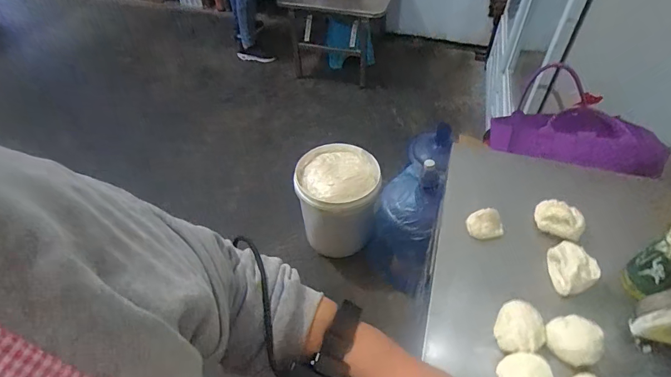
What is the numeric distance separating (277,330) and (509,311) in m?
0.362

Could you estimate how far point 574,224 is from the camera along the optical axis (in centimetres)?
66.8

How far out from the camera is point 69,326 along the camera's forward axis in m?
0.166

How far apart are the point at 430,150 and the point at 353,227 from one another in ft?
1.338

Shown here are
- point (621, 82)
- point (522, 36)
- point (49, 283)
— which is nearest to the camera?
point (49, 283)

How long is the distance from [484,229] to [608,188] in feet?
1.314

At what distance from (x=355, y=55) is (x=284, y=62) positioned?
18.51 inches

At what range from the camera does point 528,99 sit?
1269 millimetres

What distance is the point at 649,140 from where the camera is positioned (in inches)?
33.09

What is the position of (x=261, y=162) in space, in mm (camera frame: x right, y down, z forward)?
(-373, -135, 2016)

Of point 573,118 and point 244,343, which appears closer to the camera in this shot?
point 244,343

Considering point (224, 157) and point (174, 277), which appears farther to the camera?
point (224, 157)

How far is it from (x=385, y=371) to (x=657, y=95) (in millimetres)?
1243

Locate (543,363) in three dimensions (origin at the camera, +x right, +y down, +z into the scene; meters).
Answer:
(0.271, 0.229, 0.521)

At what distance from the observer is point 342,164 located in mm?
1489

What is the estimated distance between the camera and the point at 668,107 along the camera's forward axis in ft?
3.711

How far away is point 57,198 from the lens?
194 millimetres

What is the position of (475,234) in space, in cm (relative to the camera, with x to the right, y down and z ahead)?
(24.3, 8.0, 69.2)

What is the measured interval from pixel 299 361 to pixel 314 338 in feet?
0.078

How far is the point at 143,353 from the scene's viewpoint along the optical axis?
0.190 m

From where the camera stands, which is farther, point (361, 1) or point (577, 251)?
point (361, 1)

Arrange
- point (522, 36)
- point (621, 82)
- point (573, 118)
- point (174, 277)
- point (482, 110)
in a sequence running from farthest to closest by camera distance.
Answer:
1. point (482, 110)
2. point (522, 36)
3. point (621, 82)
4. point (573, 118)
5. point (174, 277)

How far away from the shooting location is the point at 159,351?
7.75 inches
